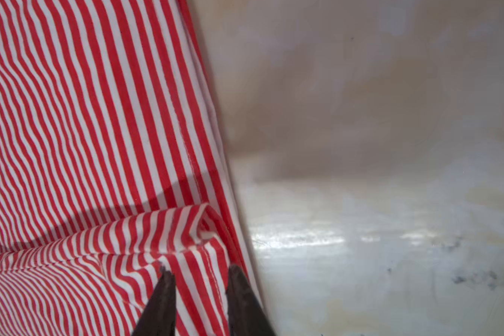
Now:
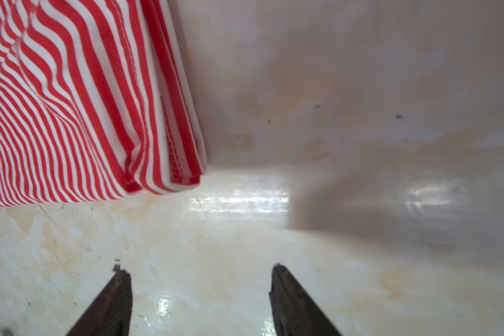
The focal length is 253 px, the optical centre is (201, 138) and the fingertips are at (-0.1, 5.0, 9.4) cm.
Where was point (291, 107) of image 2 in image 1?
[340, 331]
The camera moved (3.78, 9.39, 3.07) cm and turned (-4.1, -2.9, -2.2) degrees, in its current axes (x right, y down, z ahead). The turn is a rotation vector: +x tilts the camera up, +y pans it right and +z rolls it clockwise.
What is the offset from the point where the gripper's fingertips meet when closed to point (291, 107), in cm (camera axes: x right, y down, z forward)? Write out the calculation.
Match in image 1: (340, 331)
Lens distortion: small
Corrected for the turn = (340, 331) rotated by (4.1, 2.9, 2.2) degrees = (342, 314)
Parallax in y = 314 - 107 = 207 px
Pixels from centre = 314 - 138 = 176 px
Depth = (focal length × move down - pixels from centre × move ahead) / parallax = (253 × 9.39 - 176 × 3.07) / 207 = (2375.67 - 540.32) / 207 = 1835.35 / 207 = 8.9 cm
Right of the camera = (x - centre x) × depth / focal length = (291 - 201) × 8.9 / 253 = 3.2 cm
Down from the camera = (y - centre y) × depth / focal length = (107 - 138) × 8.9 / 253 = -1.1 cm
From the fingertips = (right, down, depth) - fingertips = (3.2, -1.1, 8.9) - (-0.1, 5.0, 9.4) = (3.3, -6.1, -0.5) cm
Is that point where the fingertips would close? no
